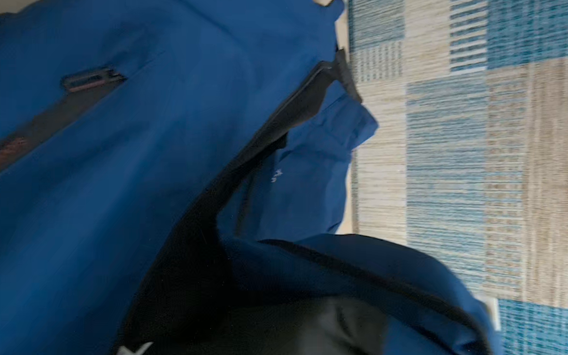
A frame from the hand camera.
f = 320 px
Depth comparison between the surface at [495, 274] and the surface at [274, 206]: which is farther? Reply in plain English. The surface at [495, 274] is deeper.
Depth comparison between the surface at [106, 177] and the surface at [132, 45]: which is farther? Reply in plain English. The surface at [132, 45] is deeper.
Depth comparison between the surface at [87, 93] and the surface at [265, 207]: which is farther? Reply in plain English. The surface at [265, 207] is deeper.
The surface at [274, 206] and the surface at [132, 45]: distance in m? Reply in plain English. Around 0.210 m.
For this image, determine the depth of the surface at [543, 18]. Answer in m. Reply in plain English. Somewhere near 0.546 m.
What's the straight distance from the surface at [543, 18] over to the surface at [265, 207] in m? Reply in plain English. They're about 0.564 m apart.
